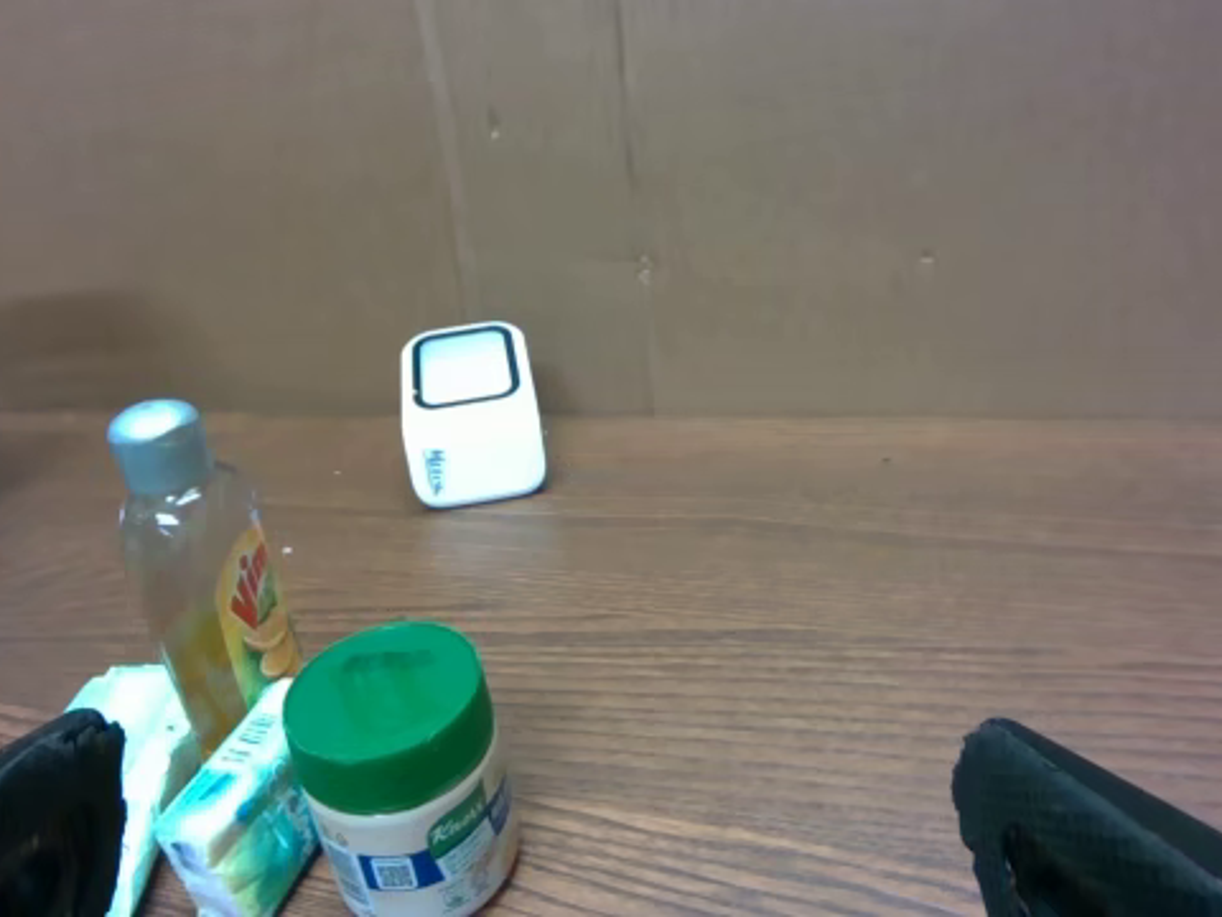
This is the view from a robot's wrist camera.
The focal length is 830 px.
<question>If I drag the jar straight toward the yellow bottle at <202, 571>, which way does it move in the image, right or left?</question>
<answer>left</answer>
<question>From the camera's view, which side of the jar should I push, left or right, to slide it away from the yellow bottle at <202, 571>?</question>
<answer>left</answer>
